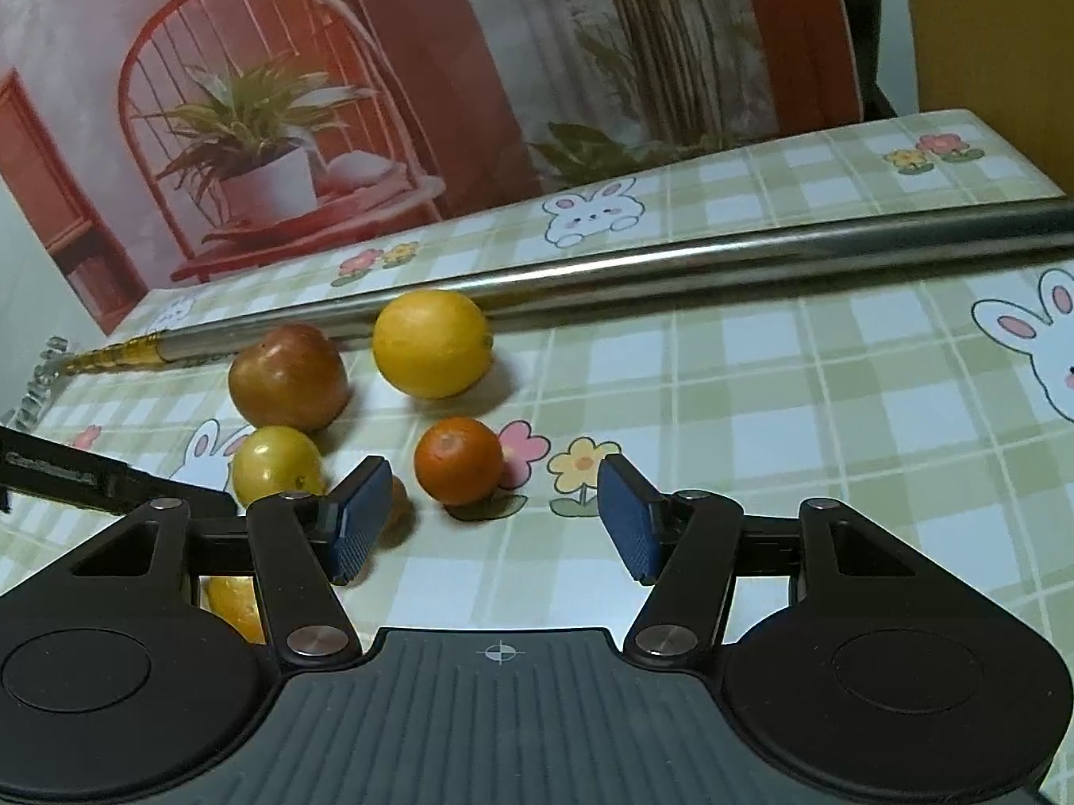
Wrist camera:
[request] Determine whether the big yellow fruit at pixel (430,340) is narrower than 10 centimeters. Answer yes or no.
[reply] yes
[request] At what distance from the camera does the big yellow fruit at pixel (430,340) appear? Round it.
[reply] approx. 28 centimeters
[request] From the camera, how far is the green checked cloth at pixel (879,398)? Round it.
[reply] approx. 20 centimeters
